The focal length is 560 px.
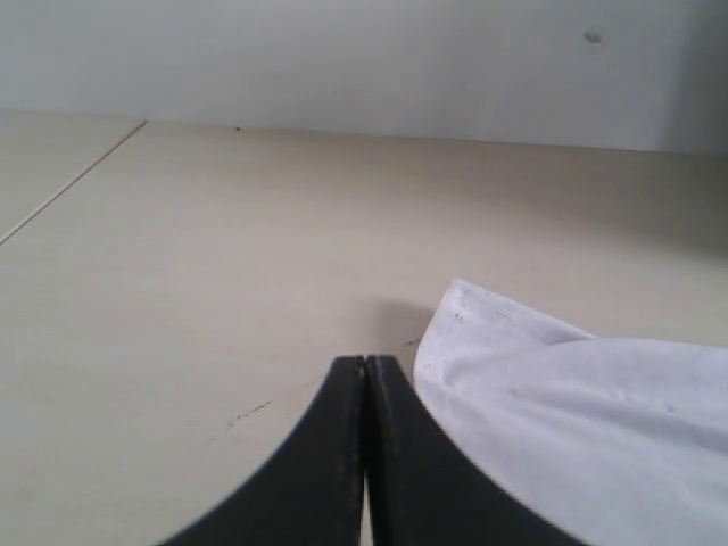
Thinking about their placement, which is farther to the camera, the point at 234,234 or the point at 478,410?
the point at 234,234

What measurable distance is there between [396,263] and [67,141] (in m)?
0.440

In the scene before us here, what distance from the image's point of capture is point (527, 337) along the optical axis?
384 millimetres

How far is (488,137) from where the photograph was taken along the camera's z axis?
65.9 cm

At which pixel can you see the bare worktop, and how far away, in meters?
(205, 262), 0.458 meters

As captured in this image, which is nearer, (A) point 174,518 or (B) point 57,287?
(A) point 174,518

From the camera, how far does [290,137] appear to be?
0.674 metres

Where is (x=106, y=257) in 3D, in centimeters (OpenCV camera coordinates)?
(-20.9, 0.8, 46.1)

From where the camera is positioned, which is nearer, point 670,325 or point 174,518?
point 174,518

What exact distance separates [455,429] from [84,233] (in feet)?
1.176

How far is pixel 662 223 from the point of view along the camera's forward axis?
0.510 metres

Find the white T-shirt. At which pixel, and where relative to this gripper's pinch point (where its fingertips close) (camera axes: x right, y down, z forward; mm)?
(569, 398), offset (124, 59, 222)

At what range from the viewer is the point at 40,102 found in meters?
0.720

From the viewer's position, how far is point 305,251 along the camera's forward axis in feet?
1.543

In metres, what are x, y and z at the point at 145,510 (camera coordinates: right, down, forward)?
(-0.108, 0.130, 0.281)

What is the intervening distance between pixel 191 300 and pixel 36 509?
0.167 meters

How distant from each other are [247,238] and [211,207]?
0.226 feet

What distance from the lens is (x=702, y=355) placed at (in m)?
0.366

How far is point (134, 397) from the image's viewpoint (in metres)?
0.341
